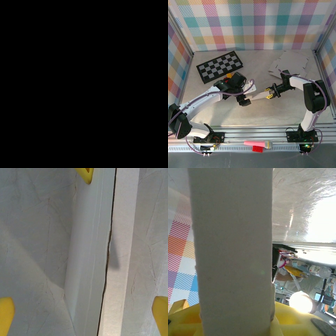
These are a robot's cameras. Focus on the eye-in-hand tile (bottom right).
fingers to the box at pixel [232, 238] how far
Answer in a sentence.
The distance separating the box at pixel [232, 238] from the fingertips is 5.9 cm.

